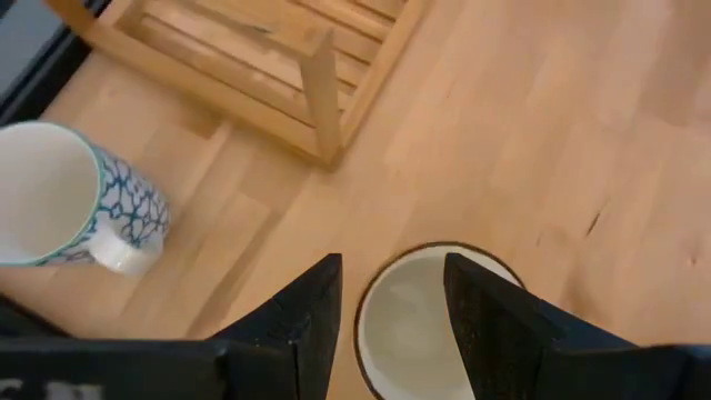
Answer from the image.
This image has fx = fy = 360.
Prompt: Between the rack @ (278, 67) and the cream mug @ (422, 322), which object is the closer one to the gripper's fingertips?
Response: cream mug

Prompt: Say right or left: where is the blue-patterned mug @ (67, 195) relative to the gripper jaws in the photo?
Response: left

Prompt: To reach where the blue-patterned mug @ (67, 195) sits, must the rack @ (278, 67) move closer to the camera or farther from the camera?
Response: closer

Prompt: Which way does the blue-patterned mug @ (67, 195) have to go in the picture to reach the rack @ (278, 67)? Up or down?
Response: up

